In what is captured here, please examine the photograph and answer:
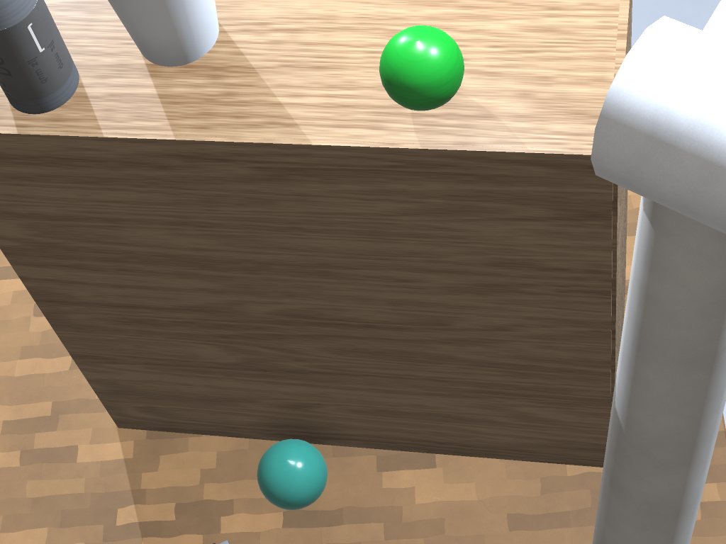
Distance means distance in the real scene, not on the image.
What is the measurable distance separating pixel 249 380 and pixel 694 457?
512 mm

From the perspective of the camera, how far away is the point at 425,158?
0.94 m

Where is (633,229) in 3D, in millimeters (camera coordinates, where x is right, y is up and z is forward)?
(281, 44, 1447)

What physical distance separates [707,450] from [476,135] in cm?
25.3

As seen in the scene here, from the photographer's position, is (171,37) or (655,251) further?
(171,37)

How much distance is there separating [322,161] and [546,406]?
378 millimetres

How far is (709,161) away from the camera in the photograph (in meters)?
0.65

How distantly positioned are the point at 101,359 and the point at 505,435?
380 mm

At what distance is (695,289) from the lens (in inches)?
28.70

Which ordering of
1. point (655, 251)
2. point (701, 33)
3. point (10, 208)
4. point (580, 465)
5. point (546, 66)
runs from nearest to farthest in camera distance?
1. point (701, 33)
2. point (655, 251)
3. point (546, 66)
4. point (10, 208)
5. point (580, 465)

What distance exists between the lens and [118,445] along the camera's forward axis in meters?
1.40

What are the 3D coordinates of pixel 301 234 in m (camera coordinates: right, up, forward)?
(-0.046, 0.028, 1.043)

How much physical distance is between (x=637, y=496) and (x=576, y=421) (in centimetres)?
33.9

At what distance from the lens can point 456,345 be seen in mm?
1152

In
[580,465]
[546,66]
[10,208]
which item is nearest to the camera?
[546,66]

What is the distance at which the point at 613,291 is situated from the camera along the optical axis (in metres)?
1.05

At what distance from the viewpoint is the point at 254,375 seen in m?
1.26

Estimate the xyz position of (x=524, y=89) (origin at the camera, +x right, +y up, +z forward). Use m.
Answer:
(0.109, 0.124, 0.944)

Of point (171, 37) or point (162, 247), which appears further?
point (162, 247)

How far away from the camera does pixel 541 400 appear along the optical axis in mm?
1213

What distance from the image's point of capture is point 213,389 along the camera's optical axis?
1.30 m

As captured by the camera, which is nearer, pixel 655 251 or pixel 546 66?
pixel 655 251

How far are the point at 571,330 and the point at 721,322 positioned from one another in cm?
35.2
